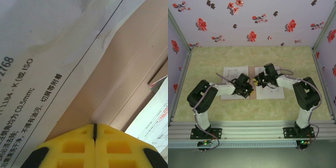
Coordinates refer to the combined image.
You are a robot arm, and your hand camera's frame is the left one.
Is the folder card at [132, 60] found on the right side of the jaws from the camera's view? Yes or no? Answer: yes
